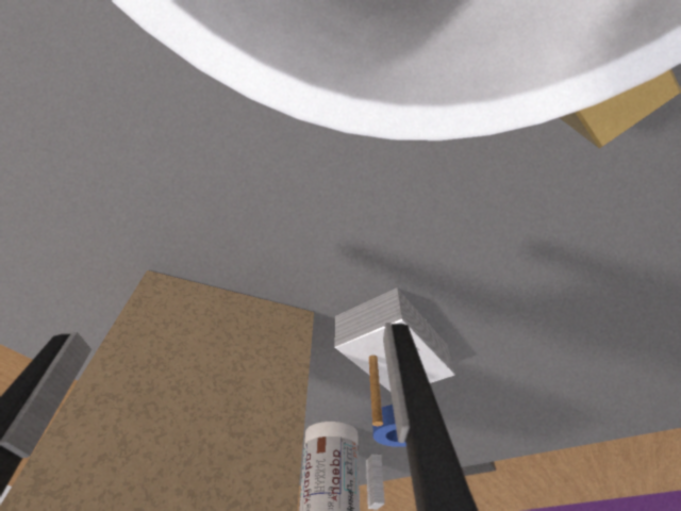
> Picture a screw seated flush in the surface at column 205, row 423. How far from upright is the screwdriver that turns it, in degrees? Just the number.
90
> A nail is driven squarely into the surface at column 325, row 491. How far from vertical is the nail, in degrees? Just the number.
90
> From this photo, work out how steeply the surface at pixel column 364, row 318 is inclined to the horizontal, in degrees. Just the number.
90
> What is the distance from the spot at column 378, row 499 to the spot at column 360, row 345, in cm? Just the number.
27.1
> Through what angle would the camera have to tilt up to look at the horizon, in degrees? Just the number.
49
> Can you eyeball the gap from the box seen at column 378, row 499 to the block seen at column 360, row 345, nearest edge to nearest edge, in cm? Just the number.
20.0
